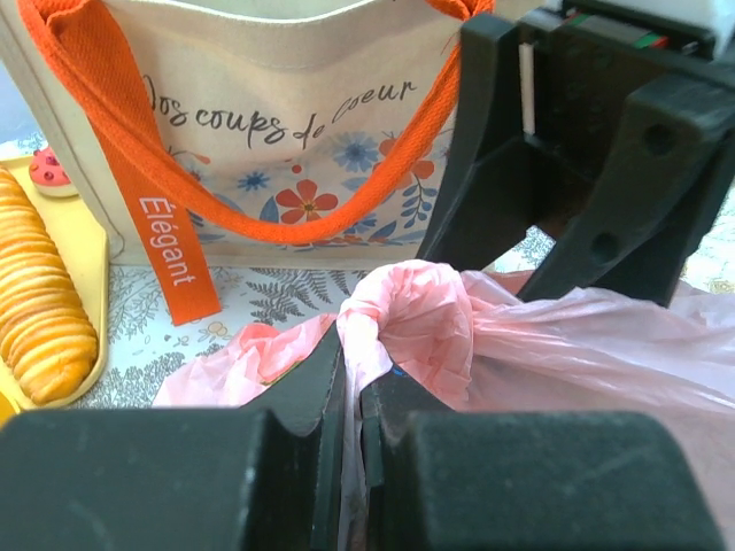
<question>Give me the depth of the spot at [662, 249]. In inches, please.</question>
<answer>5.4 in.</answer>
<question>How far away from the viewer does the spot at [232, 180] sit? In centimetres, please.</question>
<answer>29.0 cm.</answer>
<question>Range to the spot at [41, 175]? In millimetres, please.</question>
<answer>430 mm.</answer>
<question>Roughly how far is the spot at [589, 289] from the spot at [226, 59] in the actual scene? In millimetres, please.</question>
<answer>187 mm.</answer>
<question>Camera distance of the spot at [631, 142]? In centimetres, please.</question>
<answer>11.2 cm.</answer>
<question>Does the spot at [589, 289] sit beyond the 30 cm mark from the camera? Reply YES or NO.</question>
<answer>NO.</answer>
